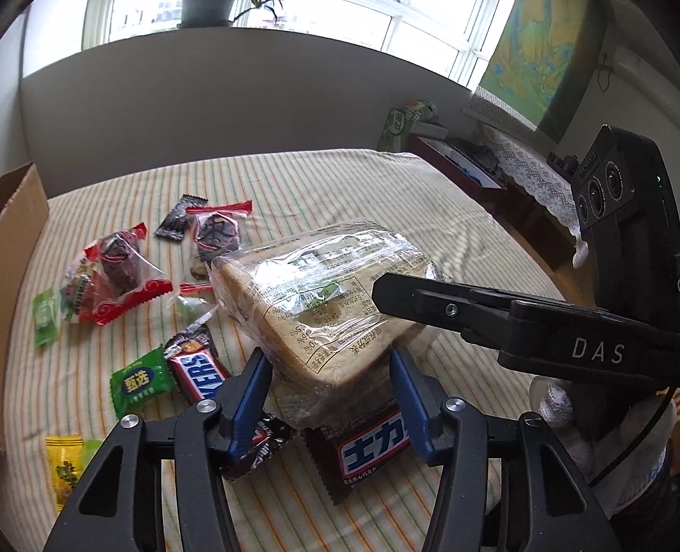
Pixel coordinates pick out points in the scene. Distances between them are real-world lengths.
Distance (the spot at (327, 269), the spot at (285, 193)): 6.4 in
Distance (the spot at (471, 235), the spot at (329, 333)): 10.2 in
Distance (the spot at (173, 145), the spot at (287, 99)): 12.7 in
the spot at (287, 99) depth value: 24.1 in
